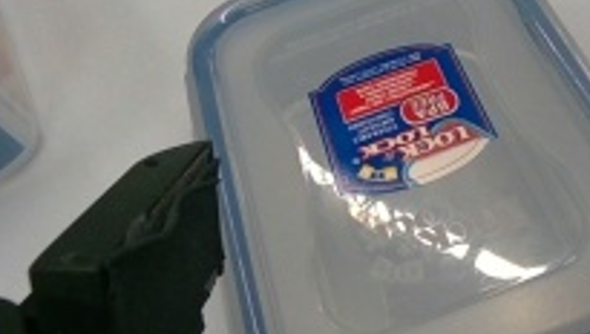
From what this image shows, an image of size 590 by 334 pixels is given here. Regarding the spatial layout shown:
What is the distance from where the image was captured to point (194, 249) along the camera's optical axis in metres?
0.09

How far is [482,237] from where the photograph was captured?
12.2cm

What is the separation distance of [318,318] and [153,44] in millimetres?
166

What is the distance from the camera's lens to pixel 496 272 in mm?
118

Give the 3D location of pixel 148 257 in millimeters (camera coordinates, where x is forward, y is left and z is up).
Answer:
(78, 17, -11)

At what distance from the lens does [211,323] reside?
189 millimetres

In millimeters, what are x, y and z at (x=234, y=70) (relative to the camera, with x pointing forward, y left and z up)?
(167, 15, 25)

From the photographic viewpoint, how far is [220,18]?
0.18m

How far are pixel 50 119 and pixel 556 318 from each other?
0.20m

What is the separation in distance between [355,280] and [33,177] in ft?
0.51

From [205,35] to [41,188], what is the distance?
0.10 meters

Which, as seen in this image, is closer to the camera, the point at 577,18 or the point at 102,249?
the point at 102,249

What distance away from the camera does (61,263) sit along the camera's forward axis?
7.1 cm

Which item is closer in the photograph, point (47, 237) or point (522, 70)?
point (522, 70)

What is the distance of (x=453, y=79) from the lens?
144 mm

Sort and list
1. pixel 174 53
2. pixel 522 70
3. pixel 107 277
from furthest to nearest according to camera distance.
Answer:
pixel 174 53 → pixel 522 70 → pixel 107 277

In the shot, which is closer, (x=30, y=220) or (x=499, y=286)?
(x=499, y=286)

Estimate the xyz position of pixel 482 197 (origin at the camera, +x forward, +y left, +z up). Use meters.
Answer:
(0.127, -0.039, -0.006)

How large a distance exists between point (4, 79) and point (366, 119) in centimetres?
14.9

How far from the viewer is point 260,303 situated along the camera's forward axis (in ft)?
0.43

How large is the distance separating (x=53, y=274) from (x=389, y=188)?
7.9cm

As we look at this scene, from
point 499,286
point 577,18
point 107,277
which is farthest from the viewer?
point 577,18

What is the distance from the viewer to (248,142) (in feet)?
0.50
